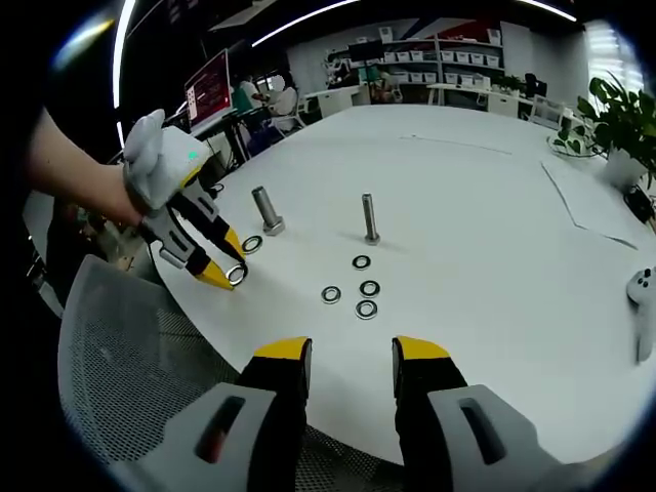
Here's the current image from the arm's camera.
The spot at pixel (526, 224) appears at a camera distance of 21 cm.
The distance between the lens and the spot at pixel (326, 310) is 19 cm.
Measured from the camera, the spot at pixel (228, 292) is 23 cm away.
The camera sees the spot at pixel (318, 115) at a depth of 336 cm.
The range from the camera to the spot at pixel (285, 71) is 334 cm.
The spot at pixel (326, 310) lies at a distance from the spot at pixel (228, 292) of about 13 cm.
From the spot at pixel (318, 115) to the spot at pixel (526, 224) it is 394 cm.
